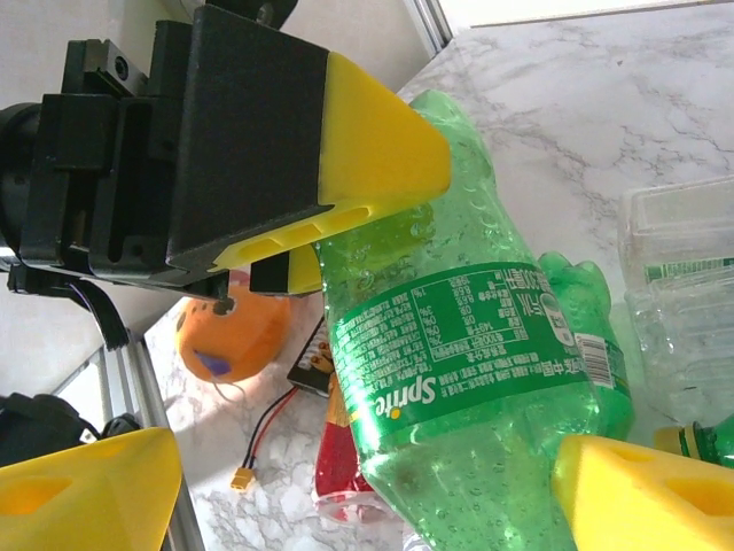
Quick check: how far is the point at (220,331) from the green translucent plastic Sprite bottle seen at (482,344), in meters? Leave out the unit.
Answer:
0.344
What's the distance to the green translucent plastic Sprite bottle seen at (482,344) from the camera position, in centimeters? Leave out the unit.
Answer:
9.6
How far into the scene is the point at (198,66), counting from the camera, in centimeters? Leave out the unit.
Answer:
9.5
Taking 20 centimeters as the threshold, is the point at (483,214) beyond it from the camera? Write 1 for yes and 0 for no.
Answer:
0
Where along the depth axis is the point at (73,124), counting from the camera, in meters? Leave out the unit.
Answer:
0.103
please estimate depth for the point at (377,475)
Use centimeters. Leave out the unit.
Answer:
9.9
